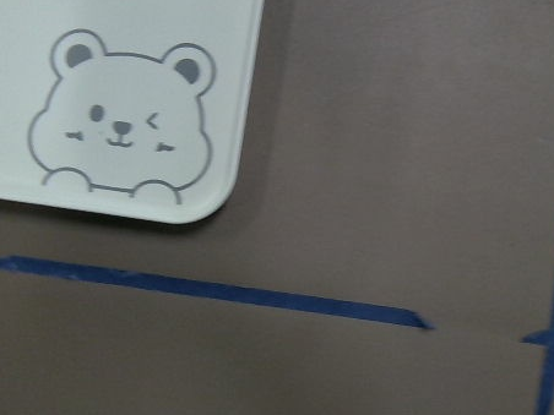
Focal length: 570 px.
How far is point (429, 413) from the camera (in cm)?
34.3
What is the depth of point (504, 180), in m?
0.345
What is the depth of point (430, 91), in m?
0.347
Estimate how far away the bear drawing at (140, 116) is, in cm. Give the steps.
Actual span ≈ 9.9 cm
Edges: (46, 103), (203, 126)
Span in the image = √((203 - 46)² + (126 - 103)²) = 159 px
Distance = focal length · actual span / span in the image = 570 · 9.9 / 159 = 35.5 cm
